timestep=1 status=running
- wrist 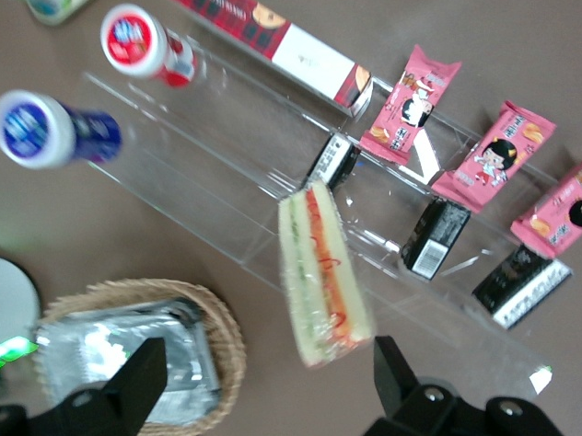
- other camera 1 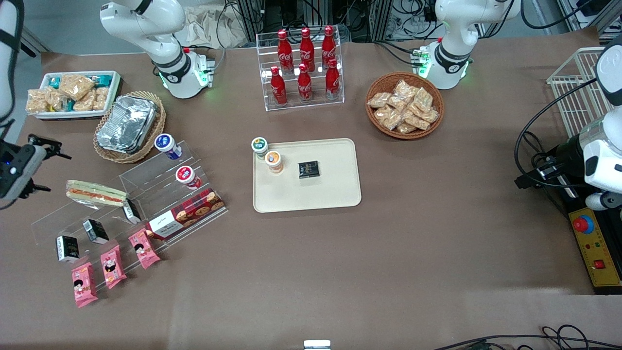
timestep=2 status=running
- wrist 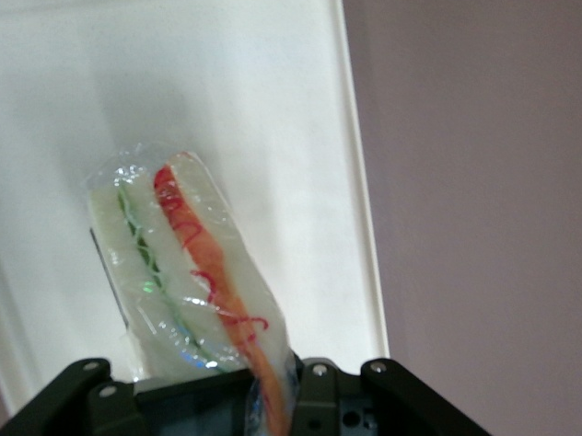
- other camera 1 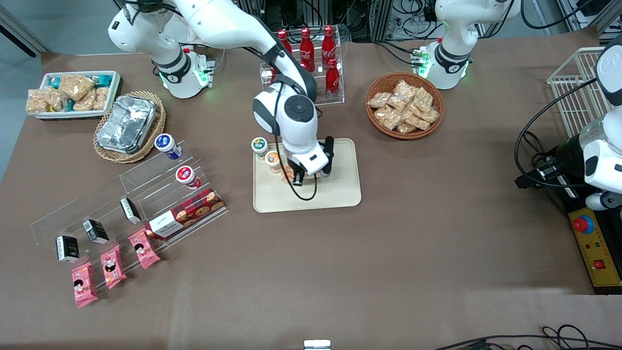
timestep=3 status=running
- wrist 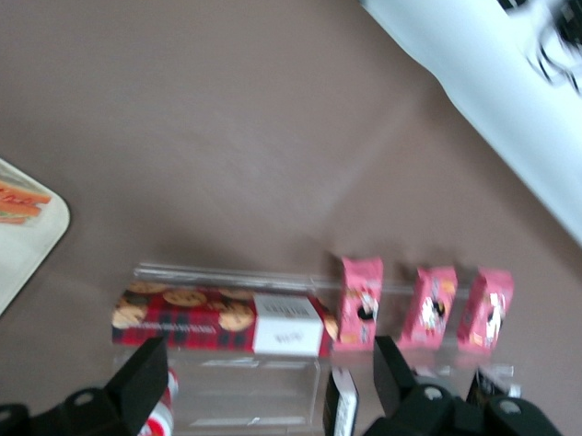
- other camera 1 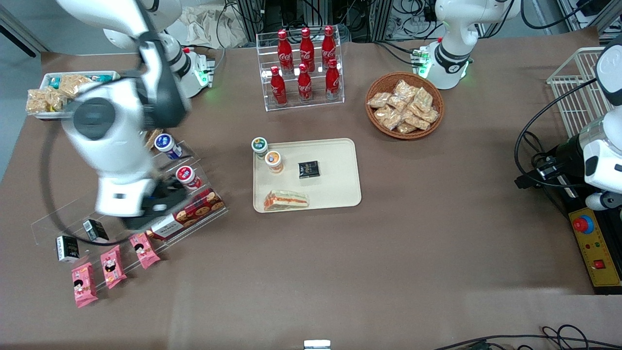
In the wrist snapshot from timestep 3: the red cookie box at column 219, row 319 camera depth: 37.3cm
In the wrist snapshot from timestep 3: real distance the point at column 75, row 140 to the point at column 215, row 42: 21.2cm
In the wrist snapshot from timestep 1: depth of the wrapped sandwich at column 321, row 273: 26.1cm
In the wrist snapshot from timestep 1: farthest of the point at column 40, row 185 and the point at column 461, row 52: The point at column 40, row 185
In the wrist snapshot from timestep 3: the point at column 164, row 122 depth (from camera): 45.2cm
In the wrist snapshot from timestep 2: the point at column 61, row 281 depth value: 24.2cm
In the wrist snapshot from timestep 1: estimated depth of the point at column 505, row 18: 40.8cm
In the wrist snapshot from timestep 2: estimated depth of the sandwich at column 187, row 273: 12.6cm
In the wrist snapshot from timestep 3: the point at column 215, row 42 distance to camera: 45.5cm
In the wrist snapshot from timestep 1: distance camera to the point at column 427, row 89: 36.9cm
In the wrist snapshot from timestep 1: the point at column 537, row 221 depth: 37.0cm
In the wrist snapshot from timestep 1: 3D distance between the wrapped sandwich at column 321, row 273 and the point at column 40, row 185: 51.0cm
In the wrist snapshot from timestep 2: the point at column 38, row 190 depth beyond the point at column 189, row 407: 14.5cm
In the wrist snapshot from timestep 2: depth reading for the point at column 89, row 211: 14.2cm
